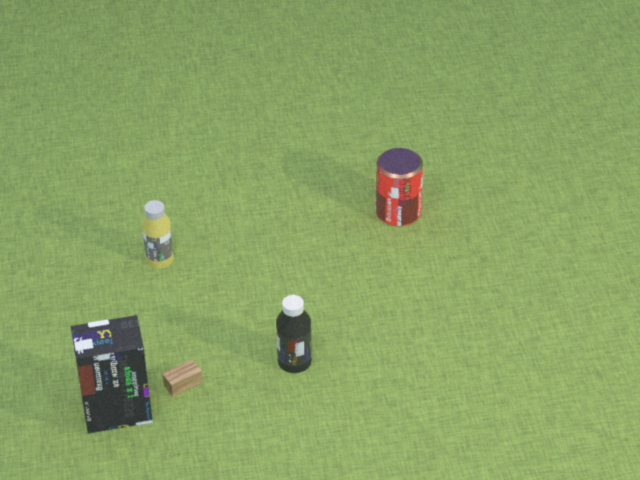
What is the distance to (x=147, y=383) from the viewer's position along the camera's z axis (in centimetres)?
238.4

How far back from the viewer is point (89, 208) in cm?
277.8

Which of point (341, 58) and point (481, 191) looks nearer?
point (481, 191)

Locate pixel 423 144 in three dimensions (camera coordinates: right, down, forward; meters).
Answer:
(0.176, -0.162, 2.888)

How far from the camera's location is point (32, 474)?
93.51 inches

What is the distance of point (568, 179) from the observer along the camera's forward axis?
281.9cm

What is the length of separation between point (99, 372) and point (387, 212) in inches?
23.63

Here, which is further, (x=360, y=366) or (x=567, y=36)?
(x=567, y=36)

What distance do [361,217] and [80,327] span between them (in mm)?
583

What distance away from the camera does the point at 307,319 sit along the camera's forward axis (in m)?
2.459

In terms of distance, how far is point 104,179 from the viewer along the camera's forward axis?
9.286ft

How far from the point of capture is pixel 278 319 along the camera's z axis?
2.462 metres

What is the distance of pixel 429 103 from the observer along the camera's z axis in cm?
296.9

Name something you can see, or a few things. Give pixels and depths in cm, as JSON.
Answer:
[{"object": "block", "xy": [182, 378], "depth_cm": 246.7}, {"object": "can", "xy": [399, 186], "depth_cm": 267.5}]

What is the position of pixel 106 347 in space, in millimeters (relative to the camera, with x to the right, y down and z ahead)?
(-293, 148, 2334)

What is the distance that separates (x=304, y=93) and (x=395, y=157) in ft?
1.168

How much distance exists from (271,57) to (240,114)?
0.170 meters

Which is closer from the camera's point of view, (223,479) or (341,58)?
(223,479)
